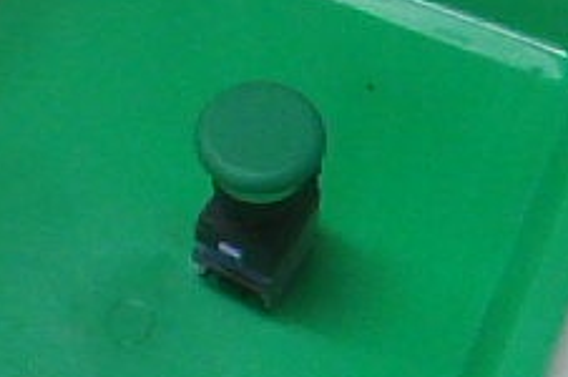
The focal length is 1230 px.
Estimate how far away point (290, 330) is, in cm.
40.5
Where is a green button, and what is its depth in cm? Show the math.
Position in the image: (260, 134)
Edges: (212, 173), (312, 106)
Span in the image = √((312 − 212)² + (173 − 106)²) = 120 px
Real span ≈ 3.6 cm
Distance = focal length × real span / span in the image = 1230 × 3.6 / 120 = 36.9 cm
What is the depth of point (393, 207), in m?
0.429
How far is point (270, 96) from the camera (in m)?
0.355
